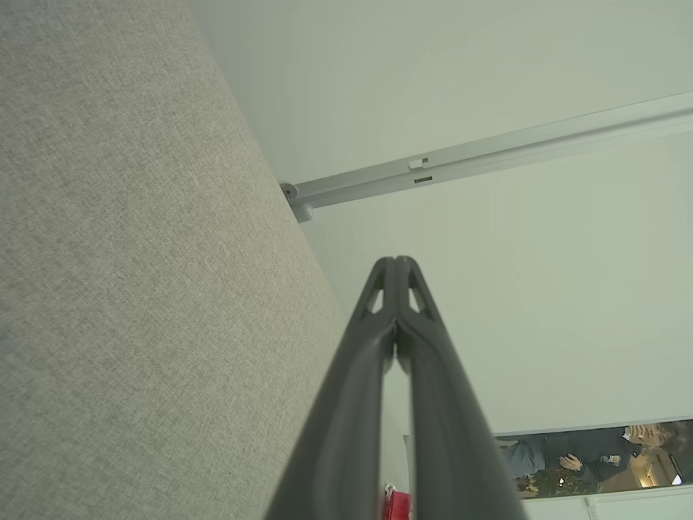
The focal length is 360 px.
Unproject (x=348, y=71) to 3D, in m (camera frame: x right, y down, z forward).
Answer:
(0.004, -0.303, 0.561)

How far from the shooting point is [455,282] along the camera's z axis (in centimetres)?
77.5

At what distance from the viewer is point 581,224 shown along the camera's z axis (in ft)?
2.095

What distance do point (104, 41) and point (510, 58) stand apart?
525 mm

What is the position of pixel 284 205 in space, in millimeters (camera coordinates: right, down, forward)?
(-62, -56, 373)

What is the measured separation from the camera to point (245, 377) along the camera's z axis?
26.0 cm

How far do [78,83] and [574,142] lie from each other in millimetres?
619

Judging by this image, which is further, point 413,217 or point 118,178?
point 413,217

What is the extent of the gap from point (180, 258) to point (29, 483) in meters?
0.121

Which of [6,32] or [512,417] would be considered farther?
[512,417]

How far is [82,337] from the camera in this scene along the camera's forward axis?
165 millimetres

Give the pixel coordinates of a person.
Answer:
(594, 451)

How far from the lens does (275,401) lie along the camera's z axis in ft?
0.947

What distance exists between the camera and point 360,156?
0.642 meters

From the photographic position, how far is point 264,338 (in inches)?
11.44

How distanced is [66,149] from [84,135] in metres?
0.013

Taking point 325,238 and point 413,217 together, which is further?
point 325,238

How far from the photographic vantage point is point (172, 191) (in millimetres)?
225
